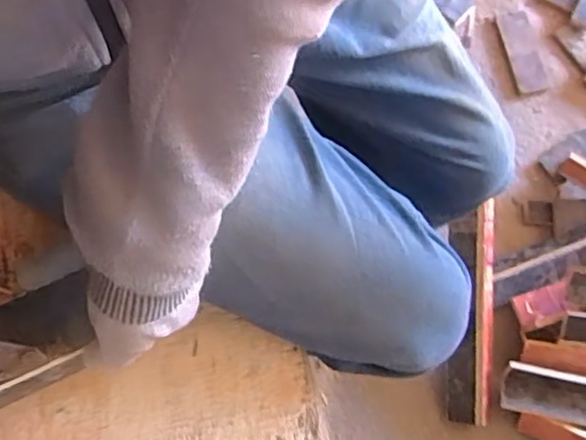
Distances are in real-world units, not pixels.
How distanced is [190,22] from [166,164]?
6.3cm

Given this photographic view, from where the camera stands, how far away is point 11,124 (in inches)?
15.37

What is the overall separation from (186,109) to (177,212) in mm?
48

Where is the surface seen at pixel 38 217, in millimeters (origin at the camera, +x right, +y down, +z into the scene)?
(-193, -1, 469)

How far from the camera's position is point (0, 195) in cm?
47.5

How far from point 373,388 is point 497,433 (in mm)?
216

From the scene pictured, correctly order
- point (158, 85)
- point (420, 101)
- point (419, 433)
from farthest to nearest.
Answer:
point (419, 433) → point (420, 101) → point (158, 85)

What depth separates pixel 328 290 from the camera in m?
0.414

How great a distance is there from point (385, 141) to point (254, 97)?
30.0cm

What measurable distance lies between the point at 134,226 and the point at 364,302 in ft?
0.585

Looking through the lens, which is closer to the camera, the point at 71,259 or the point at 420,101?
the point at 71,259

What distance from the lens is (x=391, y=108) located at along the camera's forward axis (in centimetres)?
56.8

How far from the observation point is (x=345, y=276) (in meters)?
0.415

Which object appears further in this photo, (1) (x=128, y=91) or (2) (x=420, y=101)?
(2) (x=420, y=101)

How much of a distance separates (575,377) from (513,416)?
11.7cm

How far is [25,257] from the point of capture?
46.1 centimetres

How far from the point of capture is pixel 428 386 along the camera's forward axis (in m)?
1.060

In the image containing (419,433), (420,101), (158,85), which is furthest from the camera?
(419,433)

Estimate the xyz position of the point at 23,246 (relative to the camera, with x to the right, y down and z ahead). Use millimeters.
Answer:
(-203, 21, 464)

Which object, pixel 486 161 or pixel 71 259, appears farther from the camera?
pixel 486 161

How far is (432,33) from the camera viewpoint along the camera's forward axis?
0.549 metres

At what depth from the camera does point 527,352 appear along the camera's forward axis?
104.4 cm

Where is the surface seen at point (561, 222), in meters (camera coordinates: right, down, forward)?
(0.472, 0.009, 1.152)
